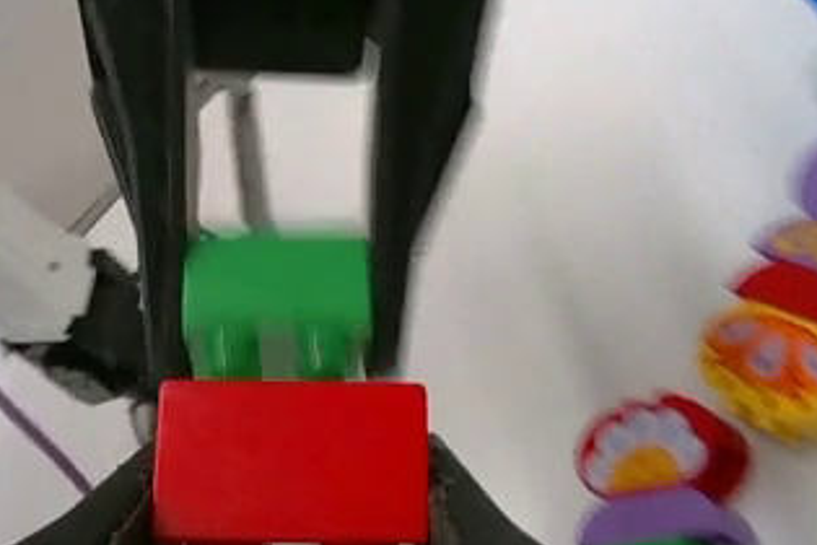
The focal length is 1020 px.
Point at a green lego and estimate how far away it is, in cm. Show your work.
Position in the image: (273, 299)
Endpoints: (185, 306), (369, 306)
Apparent size = 369 - 185 = 184 px
Physical size ≈ 3.1 cm
Distance from the camera = focal length · physical size / apparent size = 1020 · 3.1 / 184 = 17.2 cm
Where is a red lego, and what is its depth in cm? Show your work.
Position in the image: (289, 481)
Endpoints: (154, 507), (426, 507)
Apparent size = 426 - 154 = 272 px
Physical size ≈ 3.1 cm
Distance from the camera = focal length · physical size / apparent size = 1020 · 3.1 / 272 = 11.6 cm
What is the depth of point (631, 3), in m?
0.57
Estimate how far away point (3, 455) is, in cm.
96.8
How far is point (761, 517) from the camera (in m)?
0.40
